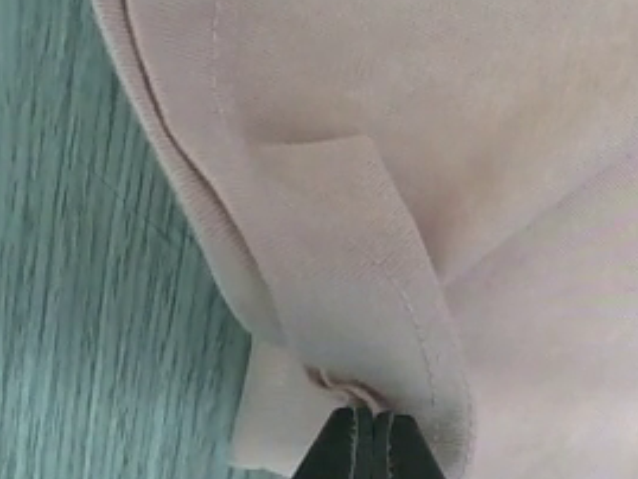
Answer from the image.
Comparing the point at 171,446 with the point at 235,39, the nearer to the camera is the point at 235,39.
Relative to the camera, the point at 81,373 sits at a depth of 17.6 cm.
From the viewpoint of this photo, the point at 340,181 is 16.4 cm away.
The distance from the camera to the point at 150,387 is 18.0 cm.
The range from the camera to the point at 466,62 is 16.5 cm.
The point at 167,190 lies at roughly 16.6 cm from the camera.
